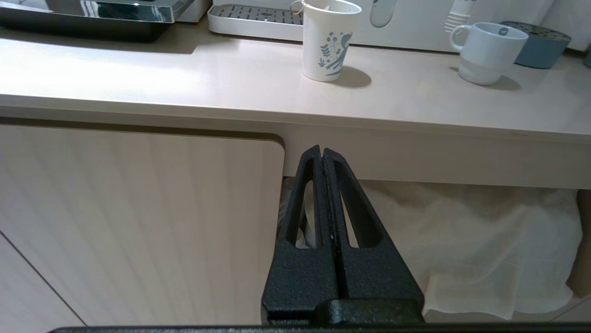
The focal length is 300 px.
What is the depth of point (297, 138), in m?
0.372
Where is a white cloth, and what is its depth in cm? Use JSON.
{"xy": [487, 238], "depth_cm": 69.7}
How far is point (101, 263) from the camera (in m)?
0.511
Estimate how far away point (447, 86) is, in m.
0.453
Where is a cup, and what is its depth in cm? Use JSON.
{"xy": [495, 42], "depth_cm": 42.3}
